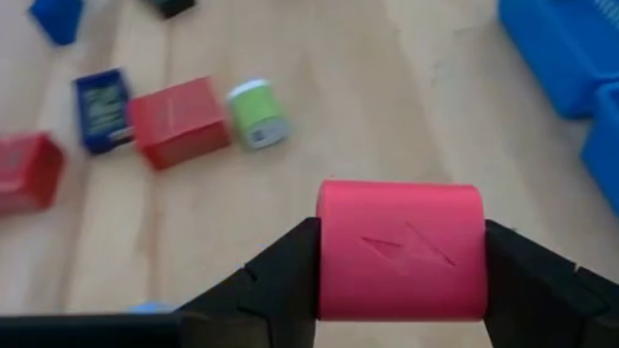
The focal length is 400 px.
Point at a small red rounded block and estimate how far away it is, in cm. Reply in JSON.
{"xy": [400, 248], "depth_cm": 9.1}
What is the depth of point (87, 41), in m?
0.334
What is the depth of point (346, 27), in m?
0.346
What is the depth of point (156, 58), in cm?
32.4
